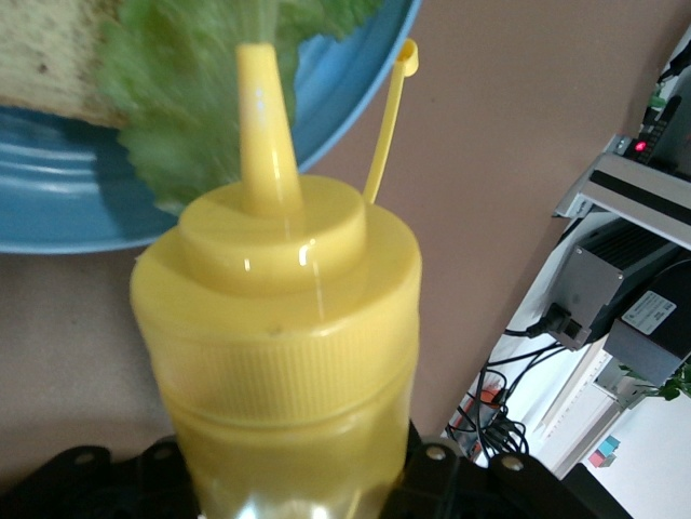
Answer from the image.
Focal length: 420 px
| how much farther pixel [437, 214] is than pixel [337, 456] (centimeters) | 19 |
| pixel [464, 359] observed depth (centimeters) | 45 |
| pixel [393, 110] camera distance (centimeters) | 17 |
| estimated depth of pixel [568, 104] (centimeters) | 29 |
